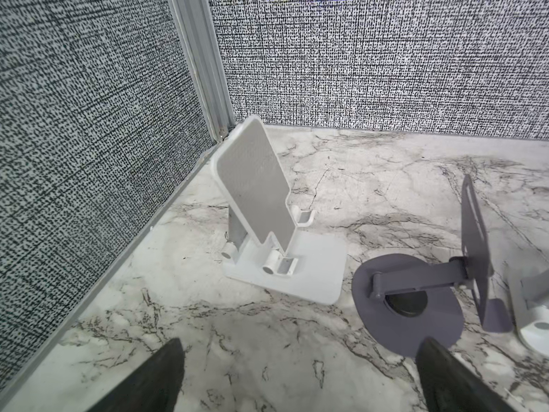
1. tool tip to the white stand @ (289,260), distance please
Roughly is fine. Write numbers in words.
Four inches
